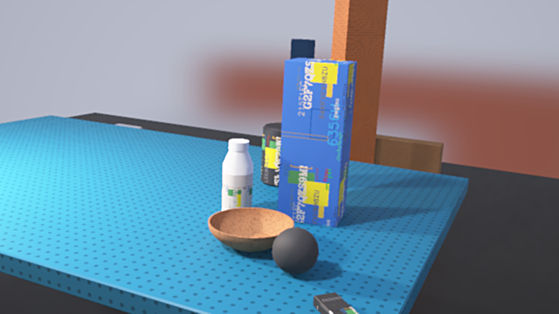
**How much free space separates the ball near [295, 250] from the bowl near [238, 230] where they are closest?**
about 0.5 inches

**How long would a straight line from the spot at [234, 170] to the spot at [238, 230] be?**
about 3.8 inches

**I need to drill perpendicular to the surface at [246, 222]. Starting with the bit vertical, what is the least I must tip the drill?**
about 42°

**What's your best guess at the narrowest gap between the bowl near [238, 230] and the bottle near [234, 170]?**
about 1.5 inches

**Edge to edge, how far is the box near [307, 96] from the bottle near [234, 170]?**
about 1.6 inches

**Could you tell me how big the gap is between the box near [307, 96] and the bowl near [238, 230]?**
about 2.1 inches

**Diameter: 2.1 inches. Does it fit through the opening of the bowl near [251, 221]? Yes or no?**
yes

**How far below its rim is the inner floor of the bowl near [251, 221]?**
about 1.1 inches

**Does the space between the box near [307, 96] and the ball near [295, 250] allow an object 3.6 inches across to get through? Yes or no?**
yes

